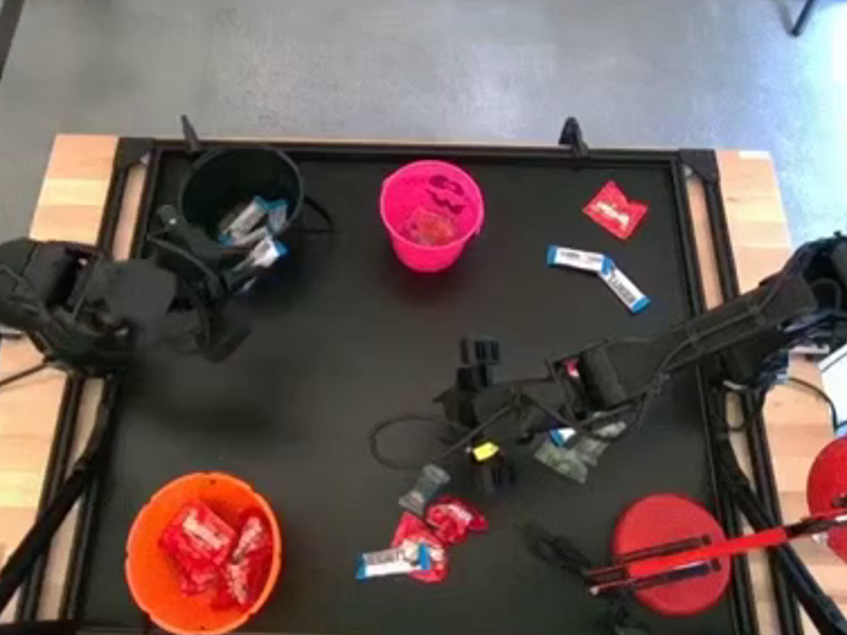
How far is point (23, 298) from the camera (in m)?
0.70
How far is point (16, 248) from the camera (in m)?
0.72
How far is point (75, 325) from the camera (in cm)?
76.4
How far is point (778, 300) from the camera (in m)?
0.66
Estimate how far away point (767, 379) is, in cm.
91.1
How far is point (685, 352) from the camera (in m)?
0.69
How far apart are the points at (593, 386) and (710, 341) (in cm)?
12.0
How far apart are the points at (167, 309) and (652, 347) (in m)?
0.51
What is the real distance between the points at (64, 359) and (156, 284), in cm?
31.2
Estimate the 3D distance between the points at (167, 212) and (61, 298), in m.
0.16
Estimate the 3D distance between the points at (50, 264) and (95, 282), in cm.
7.5
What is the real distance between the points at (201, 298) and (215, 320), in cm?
4.2
